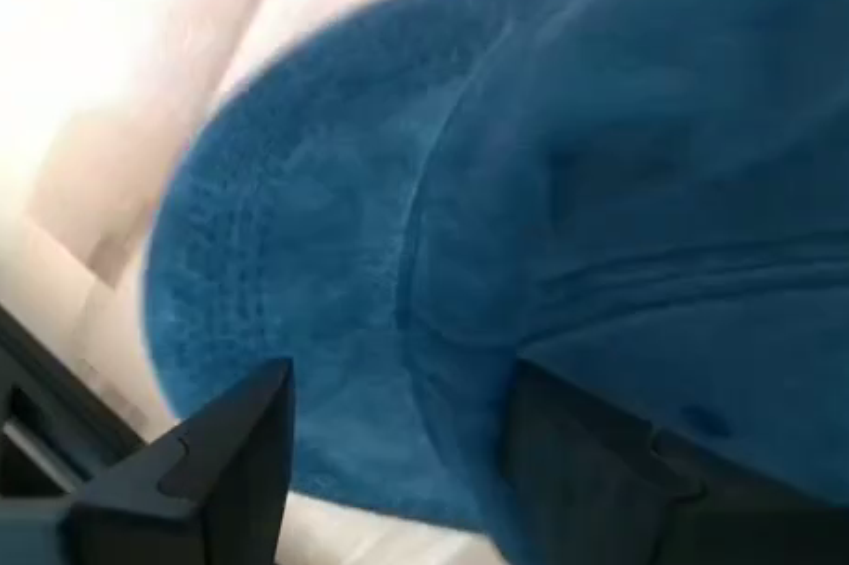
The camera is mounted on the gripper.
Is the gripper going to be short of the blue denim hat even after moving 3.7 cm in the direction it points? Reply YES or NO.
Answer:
NO
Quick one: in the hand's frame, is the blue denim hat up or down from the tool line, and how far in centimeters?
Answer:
3.7 cm up
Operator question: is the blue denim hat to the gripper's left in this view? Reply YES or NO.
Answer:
NO
